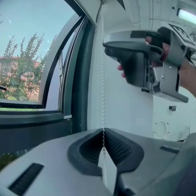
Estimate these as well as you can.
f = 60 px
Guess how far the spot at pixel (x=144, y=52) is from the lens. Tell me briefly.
Close to 7.4 cm.

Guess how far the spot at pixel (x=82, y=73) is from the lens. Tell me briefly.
Close to 23.6 cm.

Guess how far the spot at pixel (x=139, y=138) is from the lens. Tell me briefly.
Close to 6.0 cm.

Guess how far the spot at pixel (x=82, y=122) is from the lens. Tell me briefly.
Close to 21.9 cm.

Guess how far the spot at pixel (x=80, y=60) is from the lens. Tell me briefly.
Close to 24.6 cm.

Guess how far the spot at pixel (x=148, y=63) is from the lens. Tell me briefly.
Close to 8.8 cm.

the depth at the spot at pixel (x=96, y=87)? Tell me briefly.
Approximately 24.5 cm.

